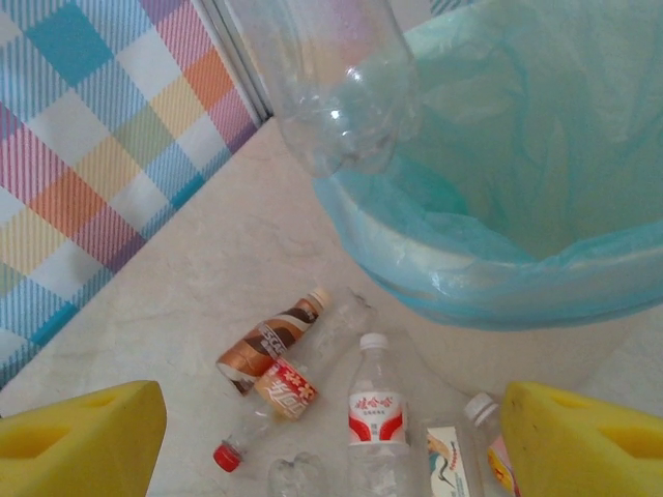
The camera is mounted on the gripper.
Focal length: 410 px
Is the brown bottle located at (252, 356) over 6 cm wide?
nope
If the brown bottle located at (252, 356) marks the destination, how far should the white-capped bottle located at (378, 450) travel left/right, up/down and forward/back as the camera sees it?
left by 13.6 cm, up by 6.3 cm, forward by 9.9 cm
